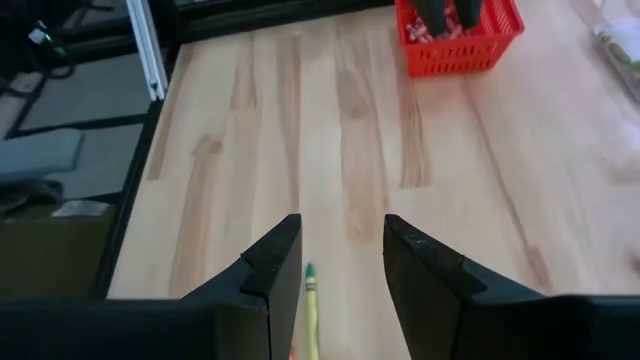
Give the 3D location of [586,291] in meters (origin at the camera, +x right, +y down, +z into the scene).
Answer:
(0.196, 0.082, 0.234)

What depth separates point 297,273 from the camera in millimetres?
92

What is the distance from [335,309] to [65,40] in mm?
592

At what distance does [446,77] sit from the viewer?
0.36 m

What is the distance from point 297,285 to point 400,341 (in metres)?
0.19

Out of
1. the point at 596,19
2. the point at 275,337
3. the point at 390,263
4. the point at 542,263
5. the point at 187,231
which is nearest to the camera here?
the point at 275,337

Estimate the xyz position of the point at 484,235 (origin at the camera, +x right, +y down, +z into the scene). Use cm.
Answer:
(13.9, 4.7, 26.8)

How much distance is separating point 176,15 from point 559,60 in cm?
48.1

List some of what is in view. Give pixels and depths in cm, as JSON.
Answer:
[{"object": "yellow-green crayon", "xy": [311, 306], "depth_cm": 26.5}]

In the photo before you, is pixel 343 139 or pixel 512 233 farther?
pixel 343 139

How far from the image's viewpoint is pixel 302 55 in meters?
0.42

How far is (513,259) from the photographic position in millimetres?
254

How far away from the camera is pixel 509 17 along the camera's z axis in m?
0.32

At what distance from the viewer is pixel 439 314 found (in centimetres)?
6.9

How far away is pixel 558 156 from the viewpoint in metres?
0.29

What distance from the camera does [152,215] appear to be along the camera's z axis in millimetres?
342

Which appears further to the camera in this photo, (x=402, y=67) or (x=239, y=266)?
(x=402, y=67)

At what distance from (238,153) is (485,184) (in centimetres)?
25.0
